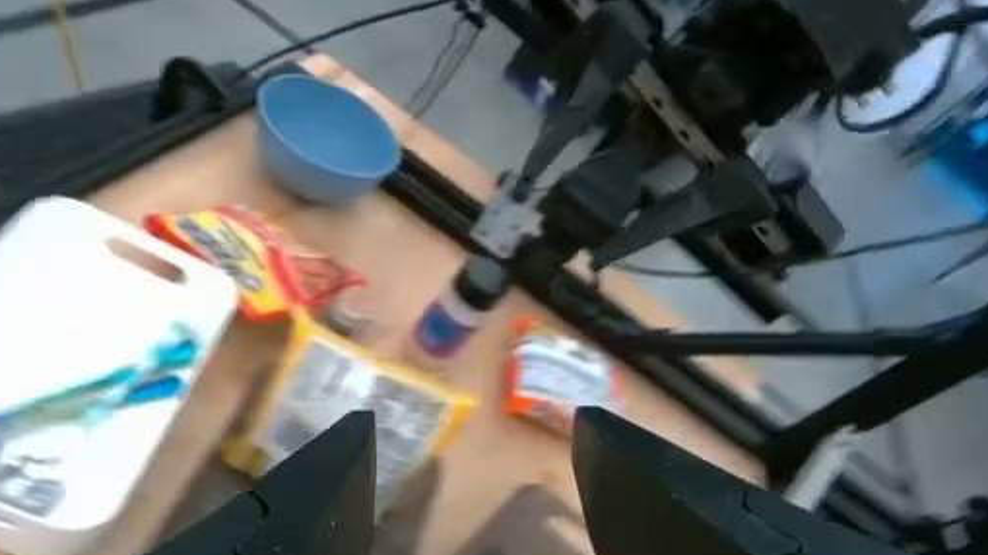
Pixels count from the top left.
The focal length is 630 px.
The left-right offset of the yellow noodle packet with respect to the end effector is 5.8cm to the left.
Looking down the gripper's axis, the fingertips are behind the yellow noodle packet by 24.2cm.
